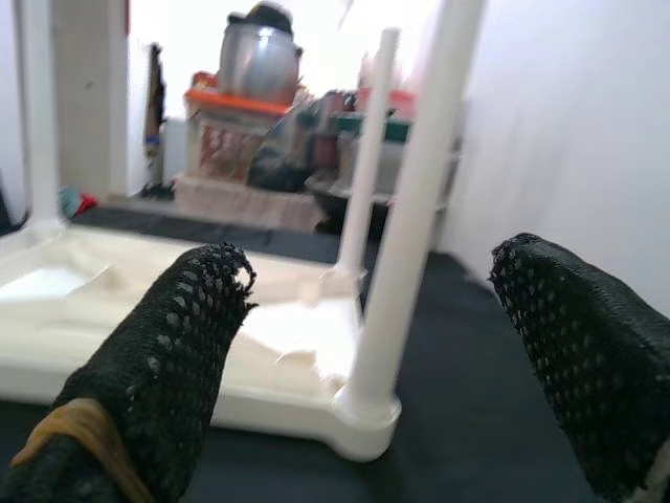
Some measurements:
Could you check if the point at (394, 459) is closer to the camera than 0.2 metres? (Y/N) N
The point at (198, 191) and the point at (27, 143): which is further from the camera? the point at (198, 191)
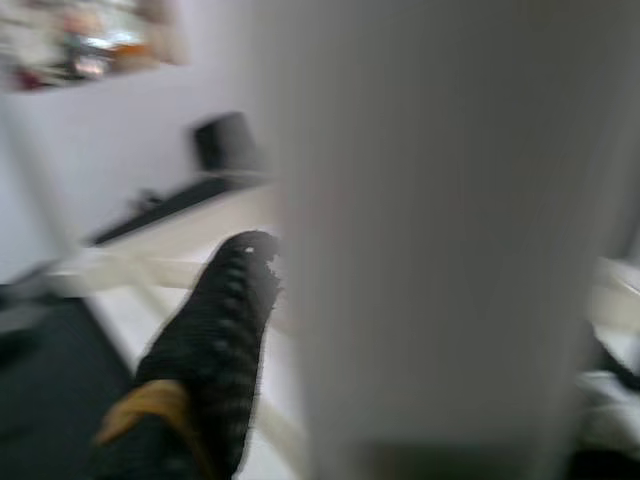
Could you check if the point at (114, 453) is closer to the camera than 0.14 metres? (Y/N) Y
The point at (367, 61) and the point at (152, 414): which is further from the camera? the point at (152, 414)
